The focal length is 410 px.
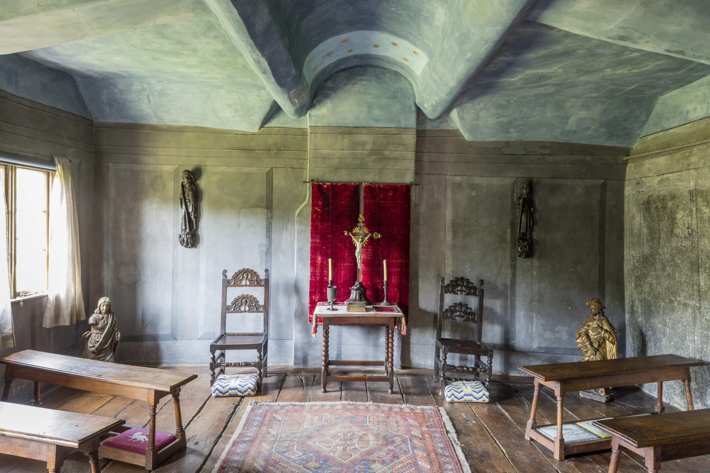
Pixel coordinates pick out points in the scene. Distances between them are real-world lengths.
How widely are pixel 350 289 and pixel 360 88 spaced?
2451 millimetres

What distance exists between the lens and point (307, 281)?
16.7 ft

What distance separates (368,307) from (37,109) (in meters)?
4.04

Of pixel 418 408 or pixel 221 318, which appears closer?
pixel 418 408

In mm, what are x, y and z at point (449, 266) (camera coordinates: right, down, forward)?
(1184, 382, 5137)

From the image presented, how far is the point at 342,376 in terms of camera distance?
4301 mm

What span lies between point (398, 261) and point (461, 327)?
113 cm

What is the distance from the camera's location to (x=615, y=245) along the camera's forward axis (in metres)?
5.09

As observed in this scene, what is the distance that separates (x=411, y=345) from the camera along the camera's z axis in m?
5.11

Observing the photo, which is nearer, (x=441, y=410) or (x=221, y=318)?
(x=441, y=410)

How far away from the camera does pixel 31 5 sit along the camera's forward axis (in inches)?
106

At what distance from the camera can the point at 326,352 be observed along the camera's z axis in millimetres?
4406

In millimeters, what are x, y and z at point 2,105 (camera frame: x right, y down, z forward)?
(-3295, -1227, 3832)

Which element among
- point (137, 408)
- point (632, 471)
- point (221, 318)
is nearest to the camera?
point (632, 471)

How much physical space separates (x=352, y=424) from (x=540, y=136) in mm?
3973

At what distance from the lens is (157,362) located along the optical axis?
5070mm

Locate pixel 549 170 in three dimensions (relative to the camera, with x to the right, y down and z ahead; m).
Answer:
(2.42, -0.82, 5.11)

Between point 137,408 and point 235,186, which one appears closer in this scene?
point 137,408

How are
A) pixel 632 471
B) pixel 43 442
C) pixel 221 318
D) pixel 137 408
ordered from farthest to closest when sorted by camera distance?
pixel 221 318, pixel 137 408, pixel 632 471, pixel 43 442

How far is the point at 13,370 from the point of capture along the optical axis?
10.4ft

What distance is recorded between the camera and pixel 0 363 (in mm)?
3297

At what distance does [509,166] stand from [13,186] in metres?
5.41

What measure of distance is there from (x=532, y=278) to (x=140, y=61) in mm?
5039
